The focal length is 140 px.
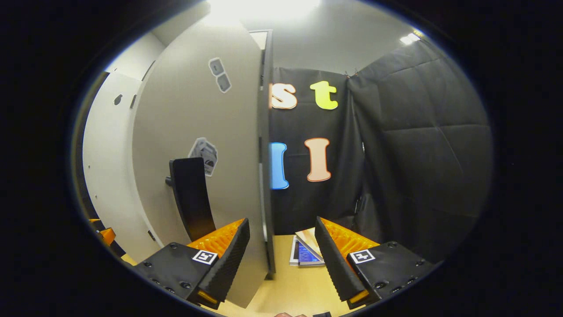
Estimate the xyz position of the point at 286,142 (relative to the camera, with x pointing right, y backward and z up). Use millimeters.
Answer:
(28, -769, 120)

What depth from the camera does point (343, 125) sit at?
2.777 feet

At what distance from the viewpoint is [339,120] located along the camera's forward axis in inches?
32.85

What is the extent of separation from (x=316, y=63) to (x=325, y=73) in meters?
0.161

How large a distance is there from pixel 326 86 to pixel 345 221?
108.4 cm

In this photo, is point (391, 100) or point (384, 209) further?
point (384, 209)

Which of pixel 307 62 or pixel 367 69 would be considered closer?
pixel 367 69

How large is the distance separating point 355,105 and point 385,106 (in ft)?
1.012

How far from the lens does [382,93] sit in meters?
0.532

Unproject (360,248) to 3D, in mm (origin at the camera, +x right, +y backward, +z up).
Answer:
(56, -70, -70)

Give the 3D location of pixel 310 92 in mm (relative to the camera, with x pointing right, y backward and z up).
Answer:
(195, -827, 531)

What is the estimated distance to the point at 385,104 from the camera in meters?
0.529

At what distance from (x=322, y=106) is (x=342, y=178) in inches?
21.33

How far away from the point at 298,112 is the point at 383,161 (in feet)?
1.939

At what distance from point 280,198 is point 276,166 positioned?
208mm

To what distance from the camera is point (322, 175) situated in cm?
79.4

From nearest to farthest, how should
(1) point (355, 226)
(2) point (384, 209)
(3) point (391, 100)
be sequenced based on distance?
(3) point (391, 100) → (2) point (384, 209) → (1) point (355, 226)

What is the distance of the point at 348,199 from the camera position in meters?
0.805

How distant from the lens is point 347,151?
0.827 metres

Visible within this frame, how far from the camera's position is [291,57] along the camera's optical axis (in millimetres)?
856

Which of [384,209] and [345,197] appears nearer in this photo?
[384,209]

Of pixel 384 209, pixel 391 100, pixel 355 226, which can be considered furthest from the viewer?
pixel 355 226

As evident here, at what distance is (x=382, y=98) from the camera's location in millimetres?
547
